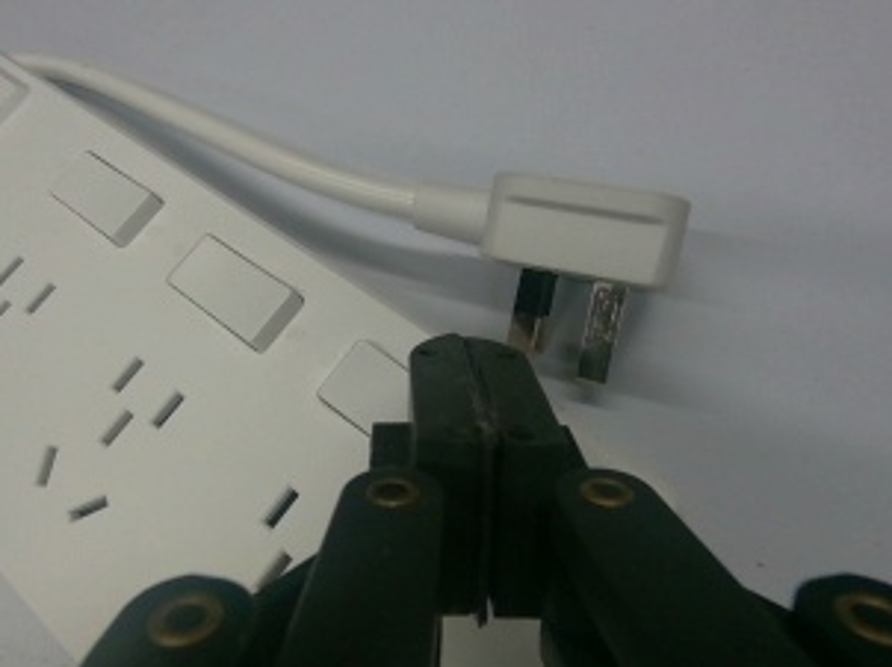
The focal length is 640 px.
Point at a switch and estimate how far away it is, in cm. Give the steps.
Pixel: (252, 302)
Endpoints: (216, 316), (254, 267)
Span in pixels = √((254 - 216)² + (316 - 267)²) = 62 px
Actual span ≈ 1.3 cm
Distance from the camera = focal length · actual span / span in pixels = 640 · 1.3 / 62 = 13.4 cm
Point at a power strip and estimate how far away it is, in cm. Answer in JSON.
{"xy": [128, 376], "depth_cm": 12.9}
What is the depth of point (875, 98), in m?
0.14
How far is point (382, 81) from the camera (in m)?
0.17
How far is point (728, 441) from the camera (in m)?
0.13
